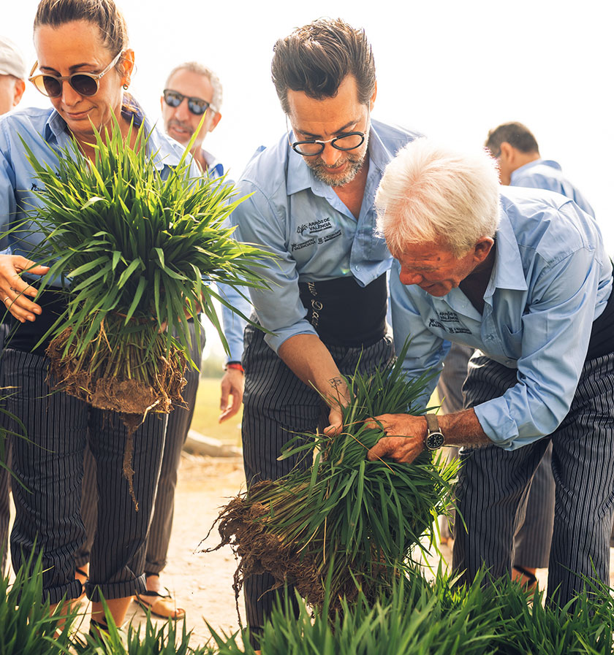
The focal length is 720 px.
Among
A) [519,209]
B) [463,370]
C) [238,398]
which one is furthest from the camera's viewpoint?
[463,370]

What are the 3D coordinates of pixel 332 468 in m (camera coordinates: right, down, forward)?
(0.08, 0.41, 2.12)

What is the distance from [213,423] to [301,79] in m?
6.19

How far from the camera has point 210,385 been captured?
889cm

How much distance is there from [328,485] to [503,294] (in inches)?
33.1

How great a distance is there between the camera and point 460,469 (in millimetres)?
2643

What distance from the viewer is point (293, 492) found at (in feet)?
7.19

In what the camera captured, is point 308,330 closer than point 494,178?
No

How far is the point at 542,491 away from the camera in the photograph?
12.0ft

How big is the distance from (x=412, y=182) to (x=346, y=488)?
94cm

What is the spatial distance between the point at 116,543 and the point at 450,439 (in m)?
1.29

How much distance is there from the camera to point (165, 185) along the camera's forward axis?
6.98ft

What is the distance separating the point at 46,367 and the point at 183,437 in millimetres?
1076

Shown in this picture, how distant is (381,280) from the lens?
2.89 m

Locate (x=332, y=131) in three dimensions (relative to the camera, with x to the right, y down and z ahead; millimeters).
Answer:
(85, -646, 2379)

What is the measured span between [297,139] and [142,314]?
32.4 inches

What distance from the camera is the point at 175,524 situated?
5.30 m

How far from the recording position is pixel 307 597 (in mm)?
2086

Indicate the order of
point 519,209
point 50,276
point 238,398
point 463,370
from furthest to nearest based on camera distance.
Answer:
point 463,370
point 238,398
point 519,209
point 50,276

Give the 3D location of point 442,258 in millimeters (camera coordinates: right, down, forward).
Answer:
(418, -212, 2232)

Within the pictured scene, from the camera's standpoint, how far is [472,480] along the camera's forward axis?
8.39 feet

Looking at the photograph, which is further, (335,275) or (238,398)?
(238,398)
